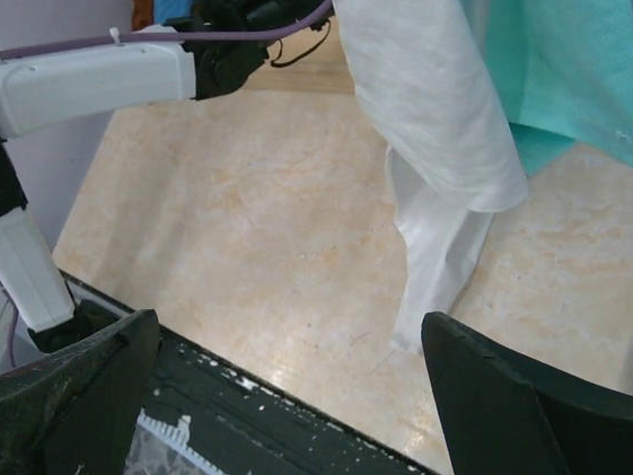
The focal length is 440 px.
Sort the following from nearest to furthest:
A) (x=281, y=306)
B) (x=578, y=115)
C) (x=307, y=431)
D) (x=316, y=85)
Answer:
1. (x=578, y=115)
2. (x=307, y=431)
3. (x=281, y=306)
4. (x=316, y=85)

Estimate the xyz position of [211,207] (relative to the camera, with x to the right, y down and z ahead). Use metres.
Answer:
(-0.161, -0.046, 0.673)

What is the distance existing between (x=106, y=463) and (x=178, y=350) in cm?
54.5

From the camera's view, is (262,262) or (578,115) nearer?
(578,115)

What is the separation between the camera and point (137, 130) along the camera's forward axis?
2.630 ft

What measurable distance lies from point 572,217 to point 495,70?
0.259m

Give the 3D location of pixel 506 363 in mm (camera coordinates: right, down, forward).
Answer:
(41, 28, 96)

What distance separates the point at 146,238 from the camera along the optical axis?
71.6cm

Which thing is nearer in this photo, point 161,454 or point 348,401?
point 348,401

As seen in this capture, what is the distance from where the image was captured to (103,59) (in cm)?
38.7

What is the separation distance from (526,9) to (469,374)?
0.200 m

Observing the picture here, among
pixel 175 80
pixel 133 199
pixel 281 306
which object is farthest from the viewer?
pixel 133 199

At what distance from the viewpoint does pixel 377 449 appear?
0.473 metres

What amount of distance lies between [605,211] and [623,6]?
0.337 metres

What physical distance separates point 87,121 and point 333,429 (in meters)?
0.745

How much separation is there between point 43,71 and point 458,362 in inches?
15.89

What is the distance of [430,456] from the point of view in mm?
450

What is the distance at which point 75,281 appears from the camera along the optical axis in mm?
762

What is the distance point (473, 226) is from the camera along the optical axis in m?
0.498

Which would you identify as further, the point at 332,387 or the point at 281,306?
the point at 281,306

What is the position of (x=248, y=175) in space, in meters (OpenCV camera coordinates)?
(-0.101, -0.092, 0.658)

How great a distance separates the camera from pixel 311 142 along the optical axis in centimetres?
62.6

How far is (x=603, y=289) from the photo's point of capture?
16.95 inches
